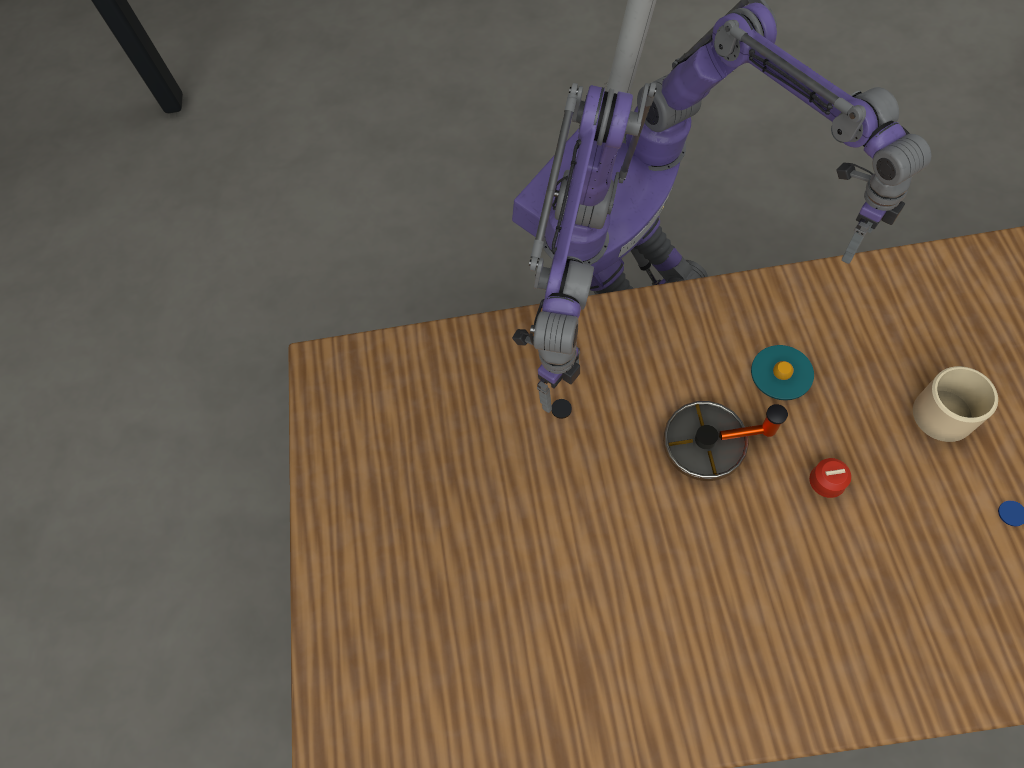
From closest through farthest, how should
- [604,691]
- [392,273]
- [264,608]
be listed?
[604,691] → [264,608] → [392,273]

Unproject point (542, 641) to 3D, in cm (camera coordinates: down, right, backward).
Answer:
(48.8, 5.8, -148.8)

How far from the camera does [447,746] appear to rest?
1424 millimetres

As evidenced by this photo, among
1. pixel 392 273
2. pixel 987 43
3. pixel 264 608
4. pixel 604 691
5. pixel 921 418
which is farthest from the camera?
pixel 987 43

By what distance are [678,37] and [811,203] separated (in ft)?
3.185

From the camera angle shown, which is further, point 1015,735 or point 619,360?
point 1015,735

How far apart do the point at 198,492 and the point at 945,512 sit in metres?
2.140

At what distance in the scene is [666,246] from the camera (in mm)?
2207

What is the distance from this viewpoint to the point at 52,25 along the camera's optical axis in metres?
3.636

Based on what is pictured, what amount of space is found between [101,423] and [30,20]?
2.227 metres

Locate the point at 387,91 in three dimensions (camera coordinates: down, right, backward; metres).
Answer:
(-1.218, -0.519, -3.273)

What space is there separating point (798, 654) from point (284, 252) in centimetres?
227.9

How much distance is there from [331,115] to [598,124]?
2.141 m

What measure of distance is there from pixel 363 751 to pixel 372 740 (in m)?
0.024

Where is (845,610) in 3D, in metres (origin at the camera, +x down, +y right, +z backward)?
(0.423, 0.622, -1.466)

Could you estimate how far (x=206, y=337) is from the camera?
2.824 m

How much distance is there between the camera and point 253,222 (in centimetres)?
303.3

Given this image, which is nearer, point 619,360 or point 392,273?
point 619,360

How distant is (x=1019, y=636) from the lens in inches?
55.97

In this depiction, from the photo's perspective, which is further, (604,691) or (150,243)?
(150,243)

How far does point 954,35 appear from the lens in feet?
10.300

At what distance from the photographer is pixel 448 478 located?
5.398 ft

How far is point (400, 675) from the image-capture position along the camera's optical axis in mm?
1484
